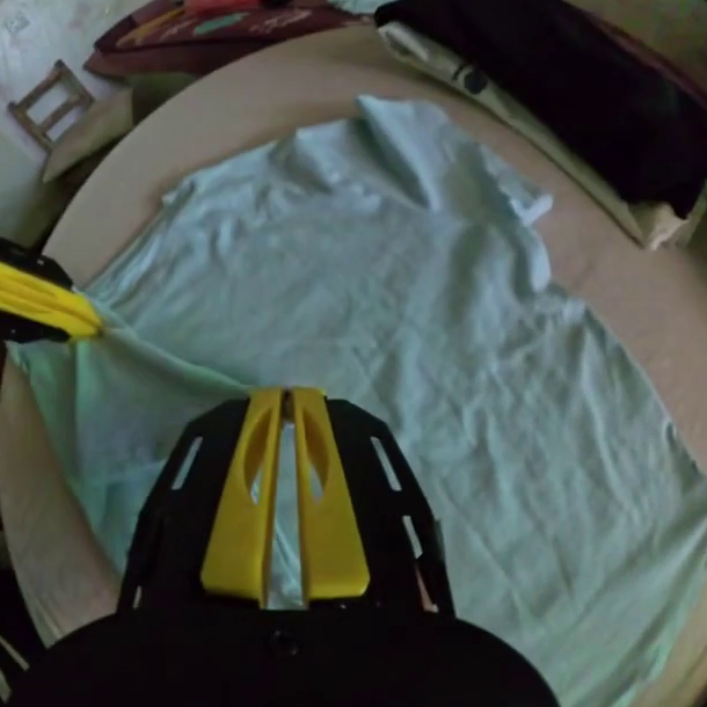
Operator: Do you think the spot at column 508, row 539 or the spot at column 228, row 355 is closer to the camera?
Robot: The spot at column 508, row 539.
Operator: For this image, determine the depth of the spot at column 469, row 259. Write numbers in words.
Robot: Twenty centimetres.
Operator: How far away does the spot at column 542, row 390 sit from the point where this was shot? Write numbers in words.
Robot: Seventeen centimetres.
